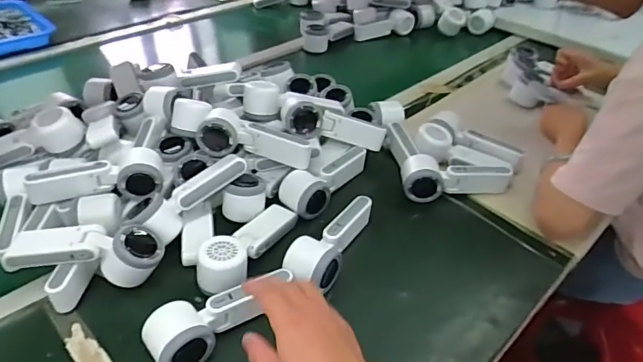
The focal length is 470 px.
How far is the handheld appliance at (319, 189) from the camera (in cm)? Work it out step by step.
Edges: (363, 148), (298, 216)
True size: about 14.0 cm
Size in the image = sqrt((363 - 298)^2 + (216 - 148)^2) = 94 px
Distance from the camera = focal length * true size / size in the image = 470 * 14.0 / 94 = 70.0 cm
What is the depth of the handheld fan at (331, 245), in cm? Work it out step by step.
Edges: (367, 196), (316, 285)
True size: about 13.3 cm
Size in the image = sqrt((367 - 316)^2 + (285 - 196)^2) = 103 px
Distance from the camera = focal length * true size / size in the image = 470 * 13.3 / 103 = 60.7 cm
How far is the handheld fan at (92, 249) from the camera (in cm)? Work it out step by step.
Edges: (12, 241), (158, 262)
True size: about 17.2 cm
Size in the image = sqrt((158 - 12)^2 + (262 - 241)^2) = 148 px
Distance from the camera = focal length * true size / size in the image = 470 * 17.2 / 148 = 54.6 cm
